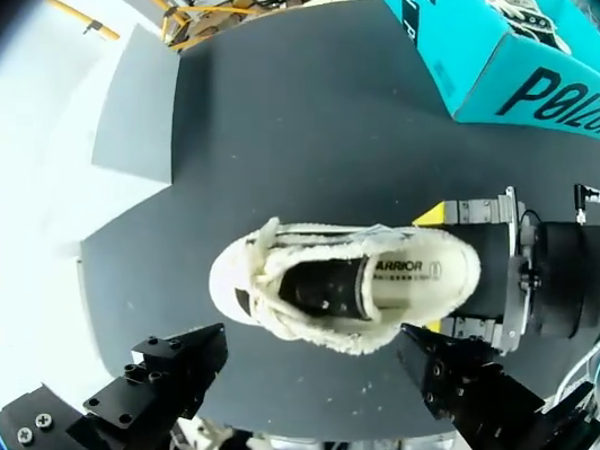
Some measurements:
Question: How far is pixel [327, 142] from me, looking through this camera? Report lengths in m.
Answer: approximately 0.256 m

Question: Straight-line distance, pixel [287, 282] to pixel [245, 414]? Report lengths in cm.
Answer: approximately 24.9 cm

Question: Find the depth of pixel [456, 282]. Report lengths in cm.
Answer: approximately 17.8 cm

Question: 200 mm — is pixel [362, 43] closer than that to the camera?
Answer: no

